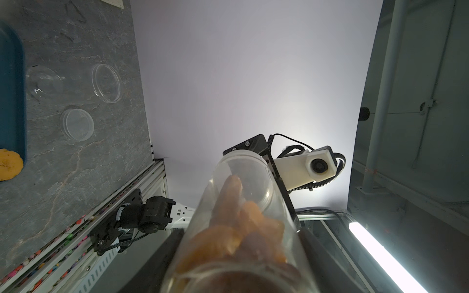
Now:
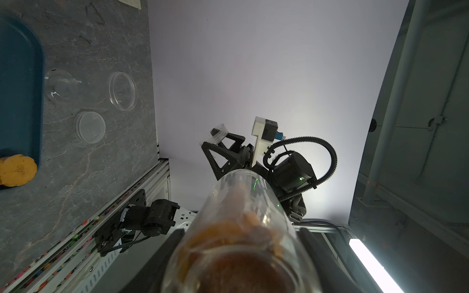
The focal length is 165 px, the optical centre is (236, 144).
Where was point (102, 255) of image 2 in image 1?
[99, 254]
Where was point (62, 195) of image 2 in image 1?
[52, 193]
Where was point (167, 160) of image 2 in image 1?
[162, 160]
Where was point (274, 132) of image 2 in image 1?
moved
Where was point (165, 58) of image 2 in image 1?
[152, 57]
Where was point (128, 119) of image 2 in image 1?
[118, 118]
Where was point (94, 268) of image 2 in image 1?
[91, 267]
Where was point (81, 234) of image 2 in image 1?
[75, 234]
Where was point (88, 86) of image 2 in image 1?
[73, 84]
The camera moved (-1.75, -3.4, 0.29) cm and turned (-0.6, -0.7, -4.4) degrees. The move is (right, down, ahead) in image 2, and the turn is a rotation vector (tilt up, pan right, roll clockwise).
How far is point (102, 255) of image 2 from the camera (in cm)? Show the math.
Match in image 1: (99, 254)
Lens distortion: small, but non-square pixels can throw off triangulation
Estimated depth: about 39.9 cm
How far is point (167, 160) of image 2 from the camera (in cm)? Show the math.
Match in image 1: (162, 160)
Lens distortion: small
Corrected for the turn = (162, 160) rotated by (0.6, 0.7, 4.4) degrees = (164, 153)
Disparity in y = 153 - 160 = -7 px, too small to triangulate
Estimated depth: about 77.1 cm
